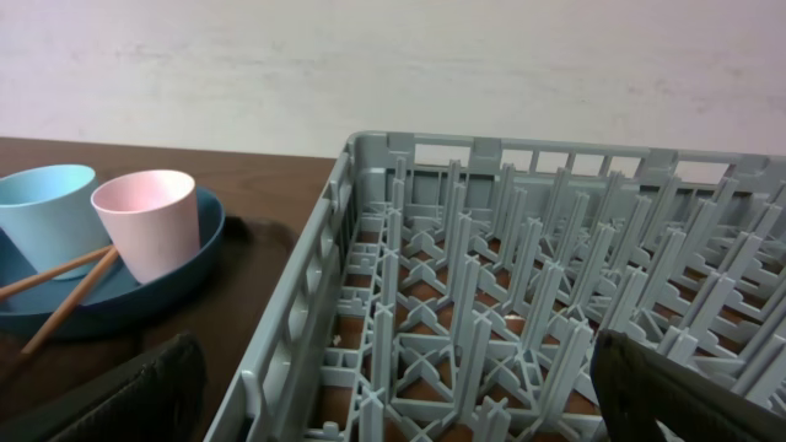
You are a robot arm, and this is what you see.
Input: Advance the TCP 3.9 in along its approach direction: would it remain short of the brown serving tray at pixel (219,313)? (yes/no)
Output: Yes.
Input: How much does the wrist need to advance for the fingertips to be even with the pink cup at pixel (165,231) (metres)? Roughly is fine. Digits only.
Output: 0.20
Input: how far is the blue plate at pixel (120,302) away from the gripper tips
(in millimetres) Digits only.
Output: 265
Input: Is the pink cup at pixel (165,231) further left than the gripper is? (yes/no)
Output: Yes.
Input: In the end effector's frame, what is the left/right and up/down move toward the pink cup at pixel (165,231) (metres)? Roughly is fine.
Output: 0.17 left, 0.06 down
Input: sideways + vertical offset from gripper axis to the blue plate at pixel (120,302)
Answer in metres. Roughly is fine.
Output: 0.19 left, 0.10 down
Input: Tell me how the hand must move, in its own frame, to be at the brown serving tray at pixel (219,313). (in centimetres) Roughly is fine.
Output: 14 left, 14 down, 19 forward
